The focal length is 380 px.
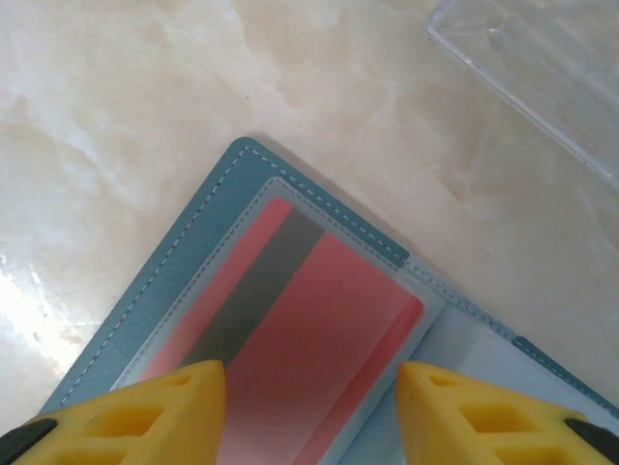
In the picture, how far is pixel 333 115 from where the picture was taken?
0.111m

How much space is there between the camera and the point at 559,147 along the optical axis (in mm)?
120

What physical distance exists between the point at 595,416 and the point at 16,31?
205 mm

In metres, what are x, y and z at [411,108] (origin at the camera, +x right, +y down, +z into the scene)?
(0.031, -0.038, 0.114)

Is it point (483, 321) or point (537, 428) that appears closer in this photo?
point (537, 428)

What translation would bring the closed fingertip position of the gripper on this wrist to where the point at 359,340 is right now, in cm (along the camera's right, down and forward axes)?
(1.3, -0.6, 1.3)

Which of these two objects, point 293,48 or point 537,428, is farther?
point 293,48

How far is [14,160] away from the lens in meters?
0.100

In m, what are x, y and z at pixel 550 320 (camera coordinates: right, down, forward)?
(0.078, 0.027, 0.122)

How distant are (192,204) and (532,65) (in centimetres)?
11.2

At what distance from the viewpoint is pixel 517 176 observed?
119 mm

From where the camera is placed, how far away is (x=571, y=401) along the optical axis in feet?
0.392

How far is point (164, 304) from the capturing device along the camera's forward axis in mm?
101

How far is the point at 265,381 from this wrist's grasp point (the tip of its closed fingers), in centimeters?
1.7

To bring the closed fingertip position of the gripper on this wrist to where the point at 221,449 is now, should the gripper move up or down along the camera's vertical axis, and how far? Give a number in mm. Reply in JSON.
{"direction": "down", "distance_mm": 23}

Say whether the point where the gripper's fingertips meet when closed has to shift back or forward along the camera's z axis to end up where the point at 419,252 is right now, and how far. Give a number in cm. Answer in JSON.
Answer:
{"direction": "forward", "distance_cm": 2.2}

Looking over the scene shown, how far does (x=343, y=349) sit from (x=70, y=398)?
2.96 inches

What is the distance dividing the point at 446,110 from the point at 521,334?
7.5cm

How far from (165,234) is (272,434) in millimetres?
62

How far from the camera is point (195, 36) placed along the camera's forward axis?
4.13 inches

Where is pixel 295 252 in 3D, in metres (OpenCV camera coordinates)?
(-0.004, 0.004, 0.104)

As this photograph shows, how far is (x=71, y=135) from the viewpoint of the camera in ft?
0.334

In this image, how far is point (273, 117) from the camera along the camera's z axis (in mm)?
109

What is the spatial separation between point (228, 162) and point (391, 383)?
0.253ft

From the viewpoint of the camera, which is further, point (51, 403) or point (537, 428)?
point (51, 403)
